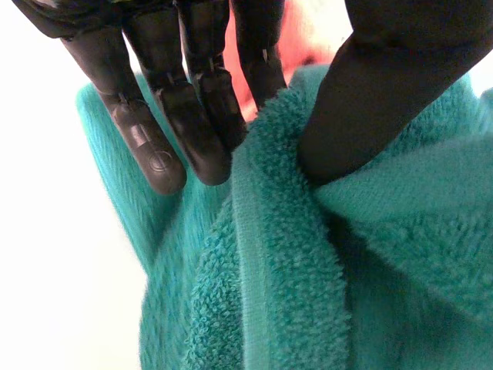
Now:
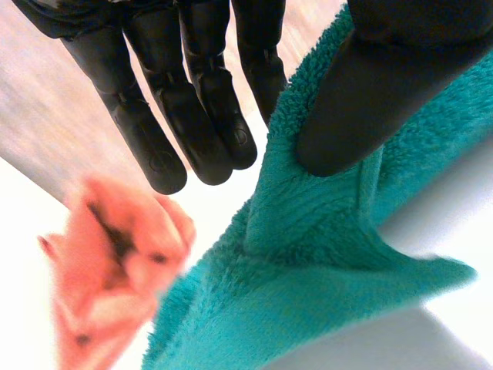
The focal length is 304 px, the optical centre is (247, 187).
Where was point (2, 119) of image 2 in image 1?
out of view
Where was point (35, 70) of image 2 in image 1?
out of view
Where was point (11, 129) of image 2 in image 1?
out of view
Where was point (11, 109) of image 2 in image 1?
out of view
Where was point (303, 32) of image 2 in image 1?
out of view
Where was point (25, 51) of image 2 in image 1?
out of view
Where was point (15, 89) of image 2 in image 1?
out of view
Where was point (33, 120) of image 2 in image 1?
out of view
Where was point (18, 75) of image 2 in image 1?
out of view
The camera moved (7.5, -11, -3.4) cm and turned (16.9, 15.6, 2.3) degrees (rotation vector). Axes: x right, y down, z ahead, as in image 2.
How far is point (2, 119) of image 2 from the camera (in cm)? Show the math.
In image 1: out of view, so can't triangulate
Depth ~ 53.3 cm
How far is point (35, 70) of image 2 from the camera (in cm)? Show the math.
In image 1: out of view, so can't triangulate
Depth ~ 52.4 cm
